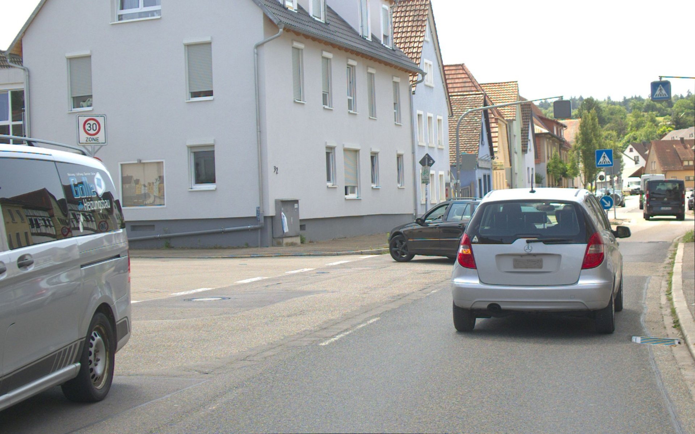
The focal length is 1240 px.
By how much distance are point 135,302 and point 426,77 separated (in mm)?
43103

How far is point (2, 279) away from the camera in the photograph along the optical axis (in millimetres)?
7232

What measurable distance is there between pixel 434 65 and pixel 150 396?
4590cm

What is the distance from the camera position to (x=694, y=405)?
9.09 m

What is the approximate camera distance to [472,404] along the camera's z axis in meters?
9.13

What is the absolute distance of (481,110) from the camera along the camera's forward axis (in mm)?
67247

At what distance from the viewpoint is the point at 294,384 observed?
33.3 ft

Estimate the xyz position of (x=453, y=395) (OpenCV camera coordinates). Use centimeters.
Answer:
(84, 140, 955)

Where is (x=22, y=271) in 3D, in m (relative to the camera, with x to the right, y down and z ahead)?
(-1.96, 0.36, 7.56)

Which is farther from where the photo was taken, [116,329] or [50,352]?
[116,329]

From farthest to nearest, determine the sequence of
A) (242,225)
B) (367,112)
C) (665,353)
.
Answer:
(367,112), (242,225), (665,353)

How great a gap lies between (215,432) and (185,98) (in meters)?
29.9

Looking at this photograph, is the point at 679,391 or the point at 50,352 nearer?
the point at 50,352

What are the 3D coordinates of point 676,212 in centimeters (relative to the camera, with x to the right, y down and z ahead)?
(1562, -1, 5849)

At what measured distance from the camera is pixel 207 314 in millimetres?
16261

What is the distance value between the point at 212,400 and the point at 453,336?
4.75 metres

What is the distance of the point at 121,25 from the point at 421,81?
635 inches

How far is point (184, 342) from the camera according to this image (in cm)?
1291

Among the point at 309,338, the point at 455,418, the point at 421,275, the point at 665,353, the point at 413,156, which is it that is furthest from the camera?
the point at 413,156

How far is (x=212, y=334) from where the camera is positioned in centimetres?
1375

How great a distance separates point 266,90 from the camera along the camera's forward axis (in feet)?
118

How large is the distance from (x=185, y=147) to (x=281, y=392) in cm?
2810
